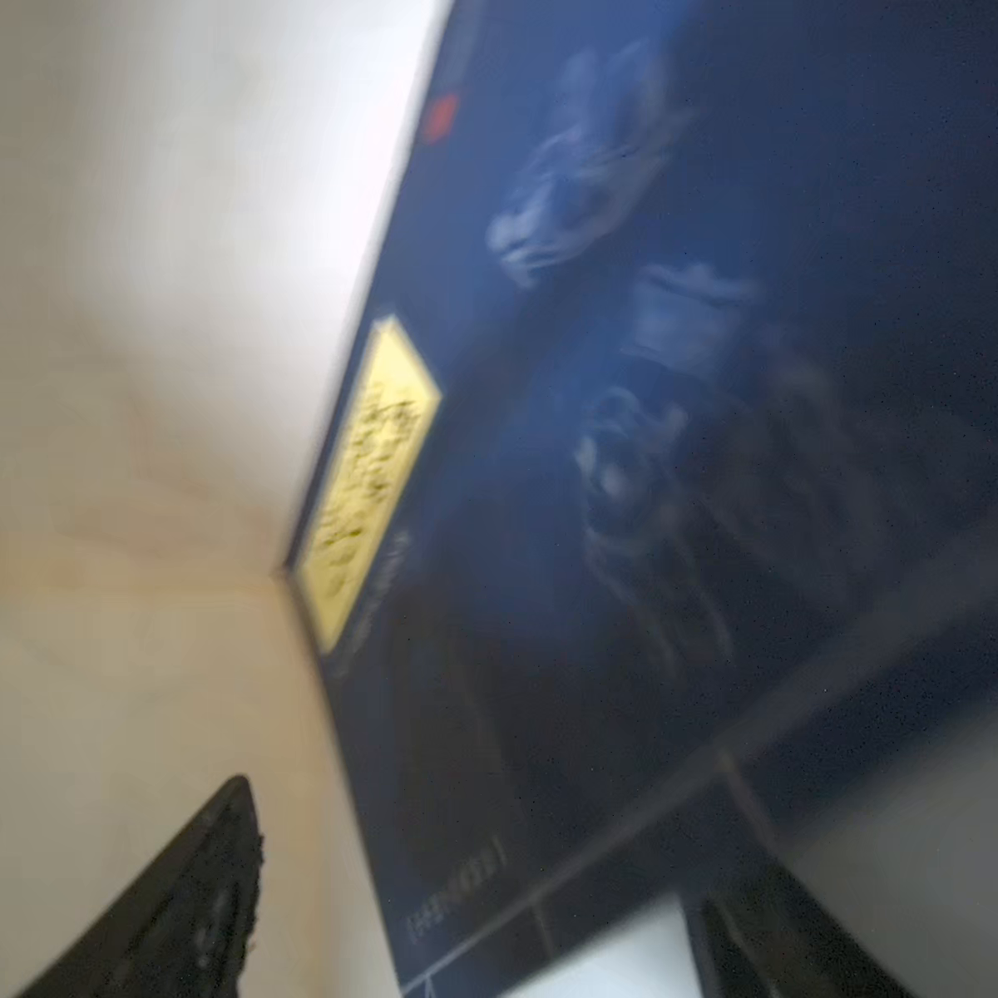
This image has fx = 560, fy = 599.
Prompt: Give the two-axis move, ignoring depth, that centers the gripper on the yellow label at (368, 483). Use millimeters.
Response: 22 to the left / 18 up

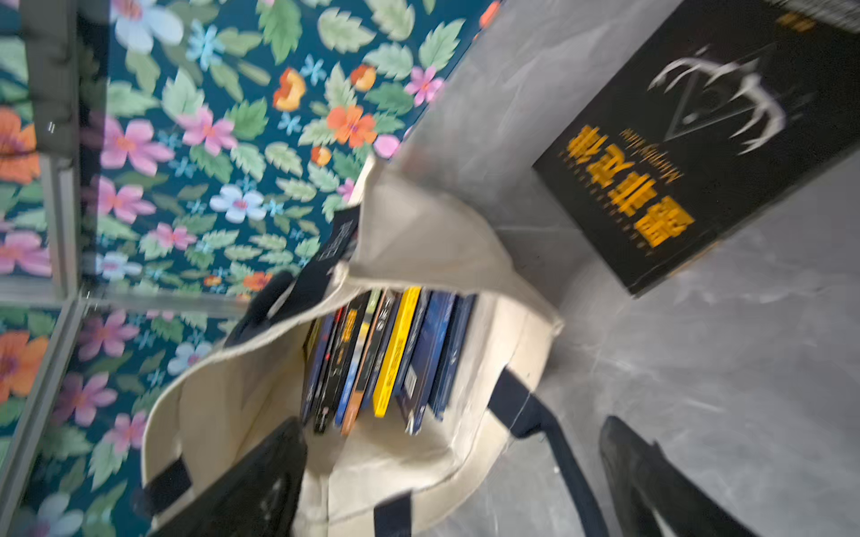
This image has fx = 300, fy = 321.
Prompt: Give the two-axis move, ignoring depth, that centers the gripper on the black cover at (697, 153). Use millimeters.
Response: 175 to the right / 58 up

